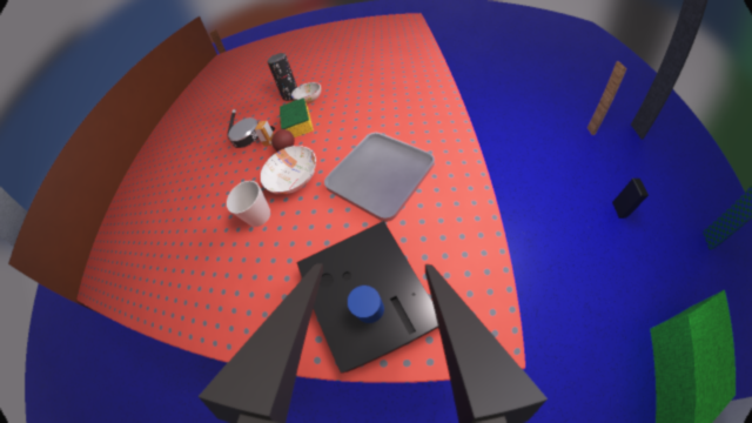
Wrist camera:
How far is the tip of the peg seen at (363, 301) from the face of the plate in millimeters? 46mm
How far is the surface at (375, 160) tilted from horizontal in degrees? 0 deg
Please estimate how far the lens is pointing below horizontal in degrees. 57 deg
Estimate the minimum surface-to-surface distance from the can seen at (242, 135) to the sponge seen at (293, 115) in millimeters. 63mm
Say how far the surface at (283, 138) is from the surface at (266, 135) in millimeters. 69mm
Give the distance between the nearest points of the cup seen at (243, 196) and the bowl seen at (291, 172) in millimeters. 13mm
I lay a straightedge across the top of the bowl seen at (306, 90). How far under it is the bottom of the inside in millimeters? 29mm
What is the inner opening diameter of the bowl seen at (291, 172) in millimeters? 112mm
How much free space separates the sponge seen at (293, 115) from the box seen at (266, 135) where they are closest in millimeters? 27mm
